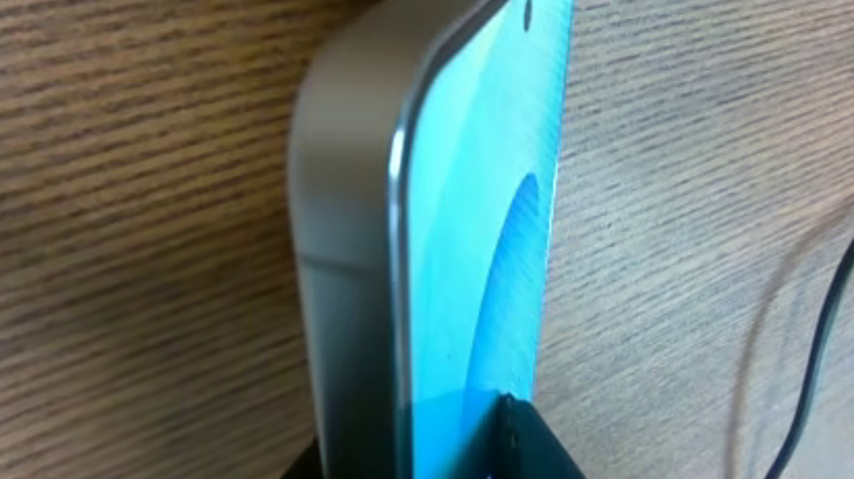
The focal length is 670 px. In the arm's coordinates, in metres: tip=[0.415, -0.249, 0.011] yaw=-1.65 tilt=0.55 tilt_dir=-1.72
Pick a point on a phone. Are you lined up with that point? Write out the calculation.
Phone: at (425, 137)
Going straight down, the gripper lands at: (440, 430)
Error right in the image ~ -0.012 m
Error up in the image ~ 0.054 m
Image right, in the arm's axes = (cos(yaw), sin(yaw)) = (cos(-1.65), sin(-1.65)) = (-0.079, -0.997)
Image up, in the arm's axes = (-sin(yaw), cos(yaw)) = (0.997, -0.079)
Move = error right * image right + error up * image up = -0.012 * (-0.079, -0.997) + 0.054 * (0.997, -0.079) = (0.055, 0.008) m
Target = tip + move = (0.415, -0.249) + (0.055, 0.008) = (0.470, -0.241) m
Distance to move = sqrt(0.055**2 + 0.008**2) = 0.056 m
Lined up (within 0.02 m)? 0.056 >= 0.02, so no
